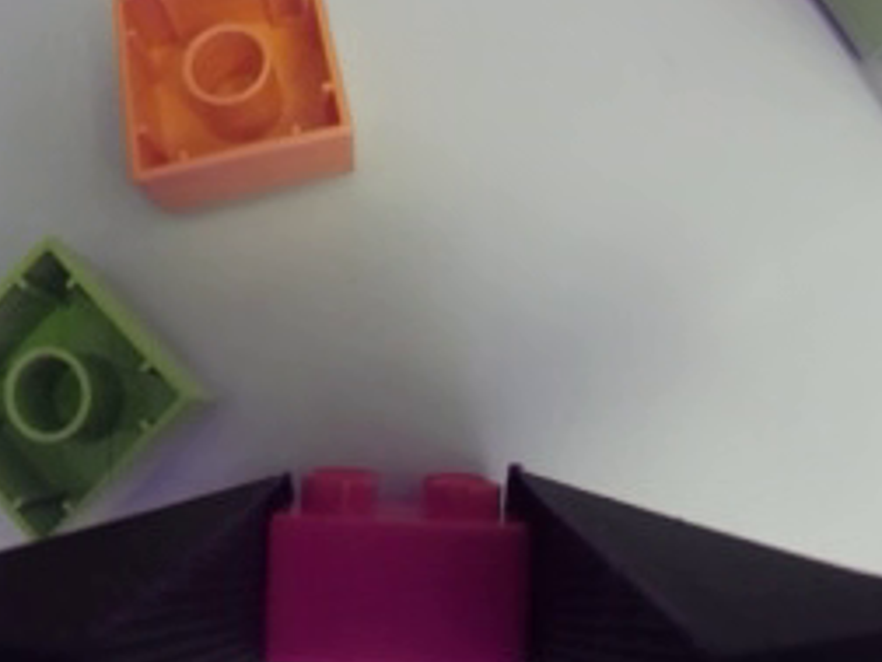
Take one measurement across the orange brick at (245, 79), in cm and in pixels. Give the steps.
Real size: about 3.2 cm
Edge pixels: (122, 108), (334, 59)
Size in pixels = sqrt((334 - 122)^2 + (108 - 59)^2) = 218 px
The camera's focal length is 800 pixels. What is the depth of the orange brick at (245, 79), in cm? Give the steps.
Depth = focal length * real size / size in pixels = 800 * 3.2 / 218 = 11.7 cm
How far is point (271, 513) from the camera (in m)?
0.09
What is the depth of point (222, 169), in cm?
11.1
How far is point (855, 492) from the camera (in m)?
0.12
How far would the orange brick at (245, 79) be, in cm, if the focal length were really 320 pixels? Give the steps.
Depth = focal length * real size / size in pixels = 320 * 3.2 / 218 = 4.7 cm
